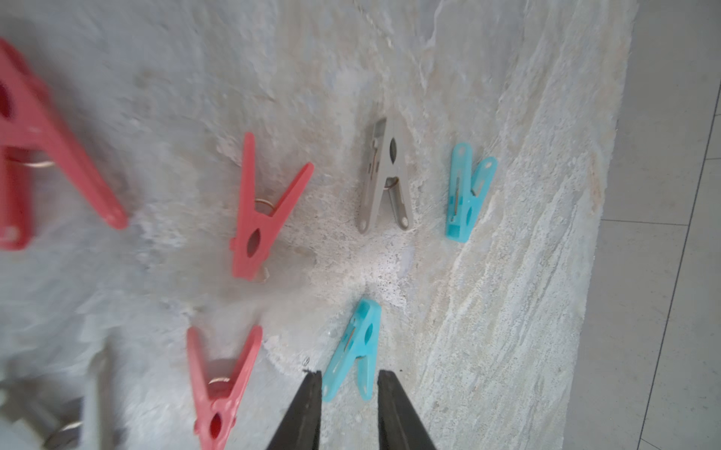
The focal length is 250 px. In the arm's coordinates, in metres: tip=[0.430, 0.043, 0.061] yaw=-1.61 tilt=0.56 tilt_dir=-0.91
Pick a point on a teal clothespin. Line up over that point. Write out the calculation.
Teal clothespin: pixel (358, 343)
Where the gripper would land: (314, 329)
Gap right in the picture ≈ 0.021 m
Gap up in the picture ≈ -0.006 m
Picture right, in the arm's axes = (cos(yaw), sin(yaw)) = (cos(-1.61), sin(-1.61)) = (-0.039, -0.999)
Picture up, in the arm's axes = (-sin(yaw), cos(yaw)) = (0.999, -0.039)
Move = gap right · picture right + gap up · picture up = 0.021 · (-0.039, -0.999) + (-0.006) · (0.999, -0.039) = (-0.007, -0.021) m
Goal = tip + move = (0.430, 0.043) + (-0.007, -0.021) = (0.423, 0.022) m
Distance to move = √((-0.007)² + (-0.021)²) = 0.022 m
Lined up before moving (within 0.02 m)? 0.022 ≥ 0.02, so no
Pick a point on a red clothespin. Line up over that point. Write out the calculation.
Red clothespin: pixel (260, 224)
Where the gripper would land: (314, 329)
Gap right in the picture ≈ -0.028 m
Gap up in the picture ≈ 0.055 m
Picture right, in the arm's axes = (cos(yaw), sin(yaw)) = (cos(-1.61), sin(-1.61)) = (-0.039, -0.999)
Picture up, in the arm's axes = (-sin(yaw), cos(yaw)) = (0.999, -0.039)
Move = gap right · picture right + gap up · picture up = -0.028 · (-0.039, -0.999) + 0.055 · (0.999, -0.039) = (0.056, 0.026) m
Goal = tip + move = (0.430, 0.043) + (0.056, 0.026) = (0.486, 0.069) m
Distance to move = √(0.056² + 0.026²) = 0.062 m
Lined up before moving (within 0.02 m)? 0.062 ≥ 0.02, so no
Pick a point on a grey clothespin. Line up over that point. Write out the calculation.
Grey clothespin: pixel (386, 174)
Where the gripper would land: (314, 329)
Gap right in the picture ≈ 0.034 m
Gap up in the picture ≈ 0.077 m
Picture right, in the arm's axes = (cos(yaw), sin(yaw)) = (cos(-1.61), sin(-1.61)) = (-0.039, -0.999)
Picture up, in the arm's axes = (-sin(yaw), cos(yaw)) = (0.999, -0.039)
Move = gap right · picture right + gap up · picture up = 0.034 · (-0.039, -0.999) + 0.077 · (0.999, -0.039) = (0.076, -0.037) m
Goal = tip + move = (0.430, 0.043) + (0.076, -0.037) = (0.506, 0.006) m
Distance to move = √(0.076² + (-0.037)²) = 0.085 m
Lined up before moving (within 0.02 m)? 0.085 ≥ 0.02, so no
